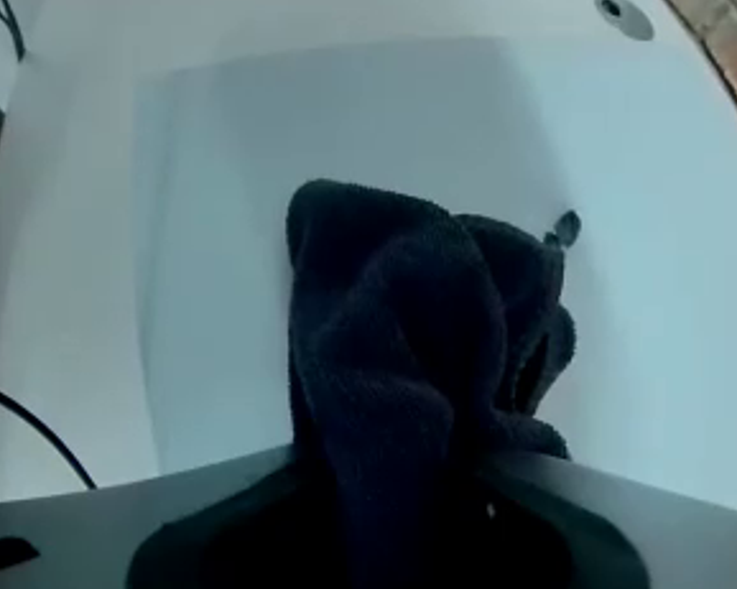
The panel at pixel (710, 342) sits 19.7 cm from the camera.
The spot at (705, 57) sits 26.7 cm from the camera.
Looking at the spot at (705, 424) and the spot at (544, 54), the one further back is the spot at (544, 54).
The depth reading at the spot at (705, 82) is 25.8 cm.
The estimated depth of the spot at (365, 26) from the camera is 22.6 cm.
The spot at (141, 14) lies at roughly 21.3 cm from the camera.
